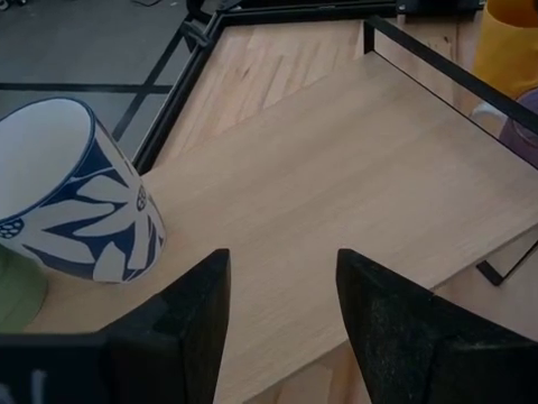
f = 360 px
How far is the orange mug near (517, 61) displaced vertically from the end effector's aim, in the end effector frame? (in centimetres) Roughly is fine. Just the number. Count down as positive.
-7
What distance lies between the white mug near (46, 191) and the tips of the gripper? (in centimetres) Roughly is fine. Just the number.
12
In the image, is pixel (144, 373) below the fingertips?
Yes.
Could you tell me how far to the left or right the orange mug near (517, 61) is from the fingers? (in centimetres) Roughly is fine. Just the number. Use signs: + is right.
+28
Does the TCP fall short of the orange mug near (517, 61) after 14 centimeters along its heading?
Yes.
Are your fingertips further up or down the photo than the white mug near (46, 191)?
Down.
